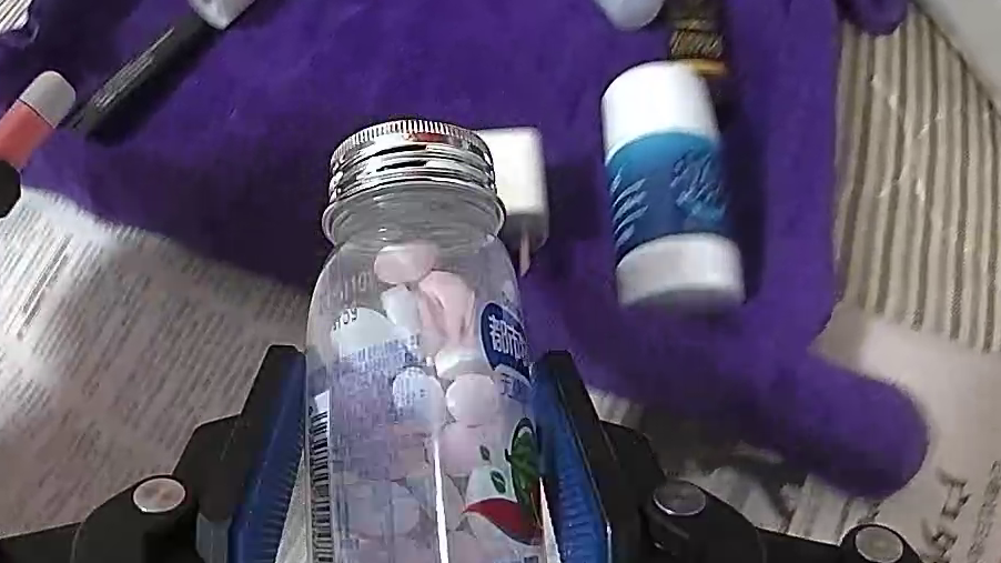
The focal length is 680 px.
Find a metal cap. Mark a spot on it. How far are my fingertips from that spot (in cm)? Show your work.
Where the fingertips would meet: pixel (426, 381), depth ≈ 12.9 cm
Metal cap: pixel (402, 152), depth ≈ 11.7 cm
Ahead = object depth − fingertip depth = 11.7 − 12.9 = -1.2 cm
Right of the fingertips ≈ -0.4 cm
Down from the fingertips ≈ -4.3 cm
Straight-line distance = √(ahead² + right² + down²) = √((-1.2)² + (-0.4)² + (-4.3)²) = 4.5 cm
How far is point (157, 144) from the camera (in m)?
0.265
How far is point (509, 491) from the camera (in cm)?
8.7
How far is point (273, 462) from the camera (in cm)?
8.9
